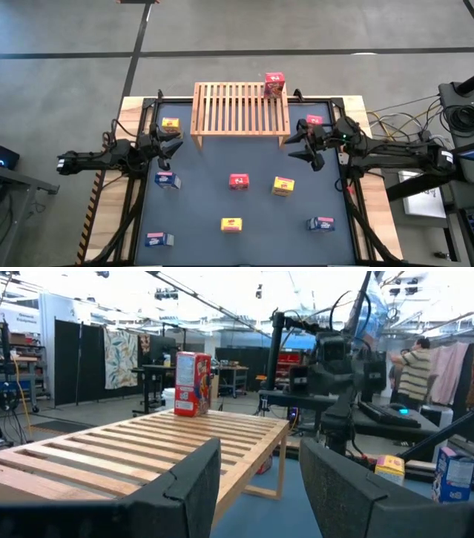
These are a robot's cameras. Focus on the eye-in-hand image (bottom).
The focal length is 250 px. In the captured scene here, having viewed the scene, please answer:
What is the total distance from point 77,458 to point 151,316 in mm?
4971

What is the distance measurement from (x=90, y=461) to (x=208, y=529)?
21.8 centimetres

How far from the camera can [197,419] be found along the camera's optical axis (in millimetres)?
475

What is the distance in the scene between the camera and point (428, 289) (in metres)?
4.006

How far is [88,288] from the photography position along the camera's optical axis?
4.398 m

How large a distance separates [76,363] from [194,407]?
4.596 meters

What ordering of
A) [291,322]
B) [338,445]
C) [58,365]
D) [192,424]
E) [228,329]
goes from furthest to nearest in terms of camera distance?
[228,329]
[58,365]
[291,322]
[338,445]
[192,424]

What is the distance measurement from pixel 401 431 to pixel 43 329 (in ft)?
16.650

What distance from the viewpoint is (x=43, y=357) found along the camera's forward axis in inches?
159.21

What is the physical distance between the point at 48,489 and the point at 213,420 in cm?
29.6

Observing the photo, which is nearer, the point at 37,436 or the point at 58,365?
the point at 37,436

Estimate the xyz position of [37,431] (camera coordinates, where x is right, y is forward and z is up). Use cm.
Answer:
(-226.4, 284.3, -30.9)

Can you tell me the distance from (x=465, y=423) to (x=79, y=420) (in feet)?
12.623

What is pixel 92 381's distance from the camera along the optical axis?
4494 millimetres

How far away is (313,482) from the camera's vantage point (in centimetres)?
9.0

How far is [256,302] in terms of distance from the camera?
14.639 feet

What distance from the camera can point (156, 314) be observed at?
4.683m

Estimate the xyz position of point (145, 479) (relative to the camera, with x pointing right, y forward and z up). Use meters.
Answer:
(-0.080, 0.221, -0.066)

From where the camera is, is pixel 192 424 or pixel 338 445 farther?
pixel 338 445

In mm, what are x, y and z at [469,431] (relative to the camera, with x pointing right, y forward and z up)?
(571, 609, -65)

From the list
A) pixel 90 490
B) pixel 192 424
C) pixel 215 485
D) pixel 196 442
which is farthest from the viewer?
pixel 192 424

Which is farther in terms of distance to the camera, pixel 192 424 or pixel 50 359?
pixel 50 359

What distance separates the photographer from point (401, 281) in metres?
4.052
